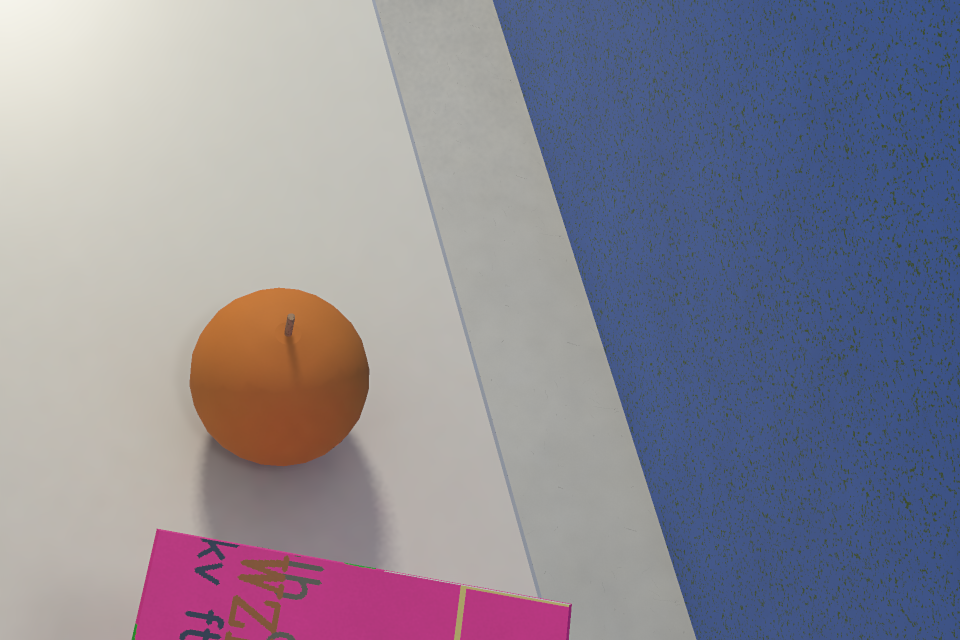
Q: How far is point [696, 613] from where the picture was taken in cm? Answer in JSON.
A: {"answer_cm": 133.7}
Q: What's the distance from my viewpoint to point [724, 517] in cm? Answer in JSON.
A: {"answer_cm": 127.1}
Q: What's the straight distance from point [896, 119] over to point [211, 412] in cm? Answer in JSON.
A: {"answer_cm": 49.7}
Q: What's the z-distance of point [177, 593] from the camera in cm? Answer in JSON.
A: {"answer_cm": 44.9}
